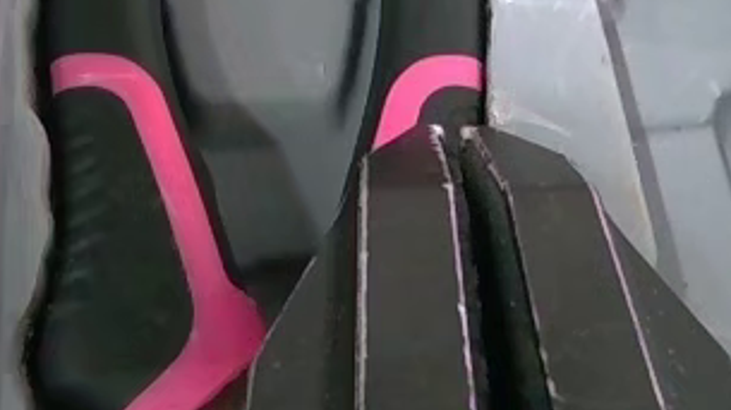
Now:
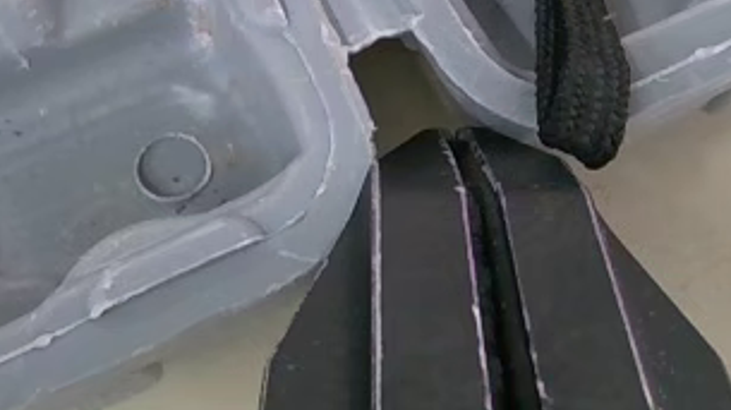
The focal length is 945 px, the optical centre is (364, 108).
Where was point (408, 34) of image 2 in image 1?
out of view
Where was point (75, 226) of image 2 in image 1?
out of view
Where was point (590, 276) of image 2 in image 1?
on the gripper
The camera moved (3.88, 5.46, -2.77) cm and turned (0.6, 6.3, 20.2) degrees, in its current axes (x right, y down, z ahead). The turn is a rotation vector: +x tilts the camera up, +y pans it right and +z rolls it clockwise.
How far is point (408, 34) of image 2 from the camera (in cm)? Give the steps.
In image 1: out of view, so can't triangulate
Depth: about 9.2 cm
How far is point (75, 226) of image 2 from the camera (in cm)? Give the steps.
In image 1: out of view, so can't triangulate
Depth: about 10.7 cm
